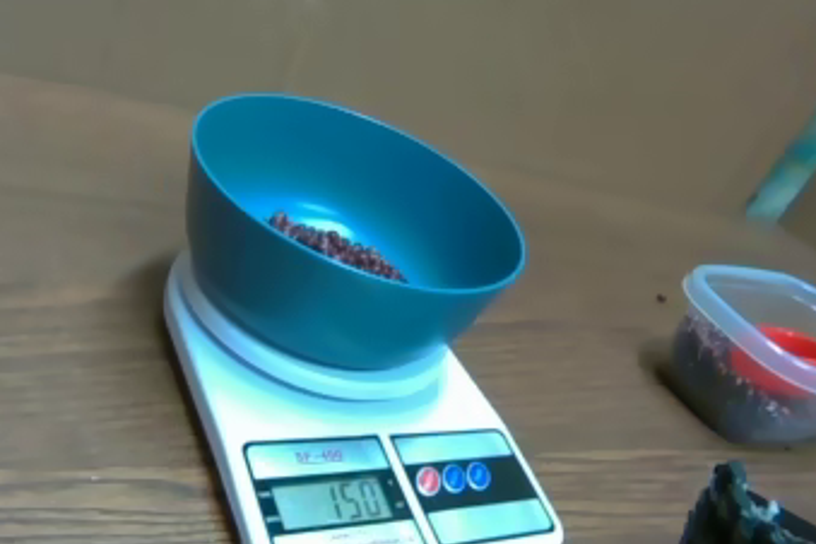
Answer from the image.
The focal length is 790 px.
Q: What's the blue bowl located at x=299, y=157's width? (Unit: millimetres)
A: 135 mm.
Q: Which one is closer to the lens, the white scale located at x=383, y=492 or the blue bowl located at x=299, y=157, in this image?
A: The white scale.
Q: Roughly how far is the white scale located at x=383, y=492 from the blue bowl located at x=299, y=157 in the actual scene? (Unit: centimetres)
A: 19.4 cm.
